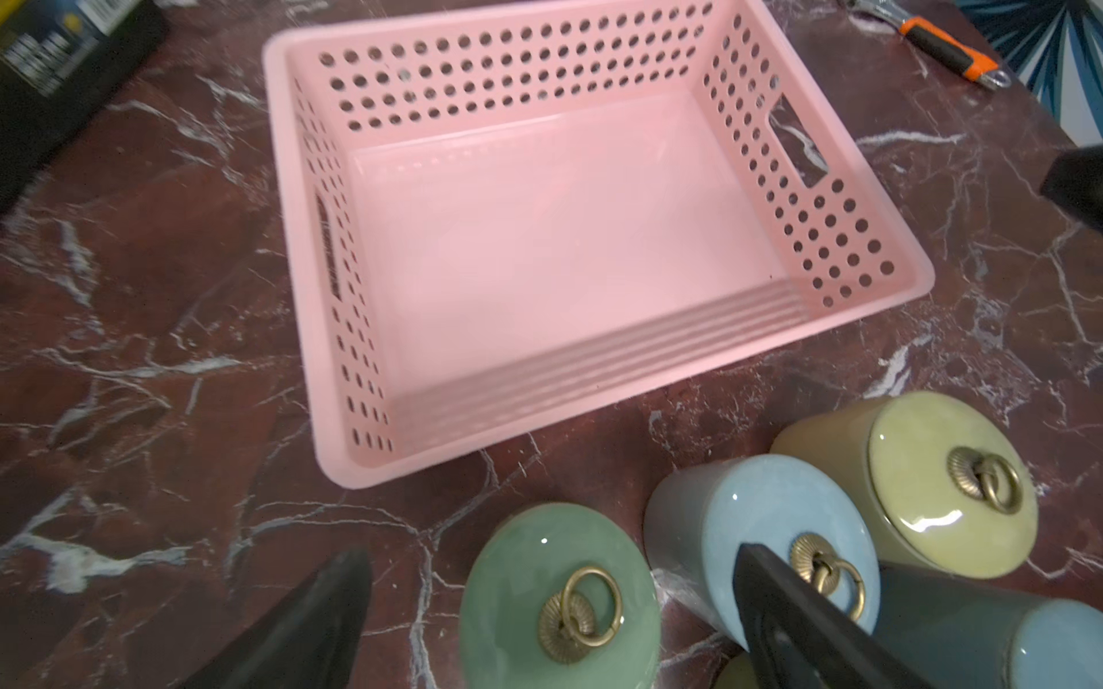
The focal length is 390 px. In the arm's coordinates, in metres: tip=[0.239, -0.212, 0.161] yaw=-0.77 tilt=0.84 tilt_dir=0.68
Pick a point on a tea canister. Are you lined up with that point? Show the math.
Tea canister: pixel (557, 556)
Where the gripper would land if lowered straight down: (529, 537)
Offset right in the picture ~ 0.012 m
Offset up in the picture ~ -0.007 m
Picture right, in the arm's axes = (cos(yaw), sin(yaw)) = (cos(-0.77), sin(-0.77)) = (0.718, -0.696)
Picture up, in the arm's axes = (-sin(yaw), cos(yaw)) = (0.696, 0.718)
Move = offset right * picture right + offset up * picture up = 0.012 * (0.718, -0.696) + (-0.007) * (0.696, 0.718) = (0.004, -0.013) m
Goal = tip + move = (0.239, -0.212) + (0.004, -0.013) = (0.243, -0.225) m
Length of the move = sqrt(0.004**2 + (-0.013)**2) = 0.014 m
Lined up (within 0.02 m)? 0.014 < 0.02, so yes
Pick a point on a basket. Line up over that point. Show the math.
Basket: pixel (560, 228)
Where the gripper would land if lowered straight down: (529, 537)
Offset right in the picture ~ 0.029 m
Offset up in the picture ~ 0.200 m
Picture right, in the arm's axes = (cos(yaw), sin(yaw)) = (cos(-0.77), sin(-0.77)) = (0.718, -0.696)
Picture up, in the arm's axes = (-sin(yaw), cos(yaw)) = (0.696, 0.718)
Move = offset right * picture right + offset up * picture up = 0.029 * (0.718, -0.696) + 0.200 * (0.696, 0.718) = (0.160, 0.123) m
Goal = tip + move = (0.239, -0.212) + (0.160, 0.123) = (0.399, -0.089) m
Length of the move = sqrt(0.160**2 + 0.123**2) = 0.202 m
Lined up to begin with (within 0.02 m)? 0.202 >= 0.02, so no
